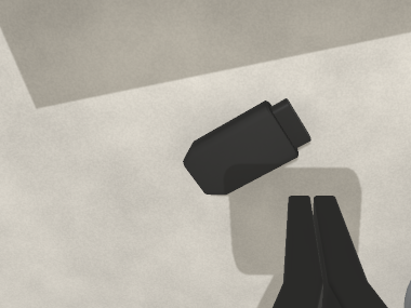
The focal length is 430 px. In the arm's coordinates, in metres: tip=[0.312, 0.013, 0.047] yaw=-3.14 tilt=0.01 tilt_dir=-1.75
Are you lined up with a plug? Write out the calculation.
Plug: at (246, 147)
Going straight down, the gripper lands at: (300, 146)
Gap right in the picture: about -0.018 m
Gap up in the picture: about 0.001 m
Picture right, in the arm's axes = (cos(yaw), sin(yaw)) = (cos(-3.14), sin(-3.14)) = (-1.000, -0.002)
Picture up, in the arm's axes = (-sin(yaw), cos(yaw)) = (0.002, -1.000)
Move = gap right * picture right + gap up * picture up = -0.018 * (-1.000, -0.002) + 0.001 * (0.002, -1.000) = (0.018, -0.001) m
Target = tip + move = (0.312, 0.013) + (0.018, -0.001) = (0.330, 0.012) m
Length of the move = sqrt(0.018^2 + (-0.001)^2) = 0.018 m
Lined up (within 0.02 m)? 0.018 < 0.02, so yes
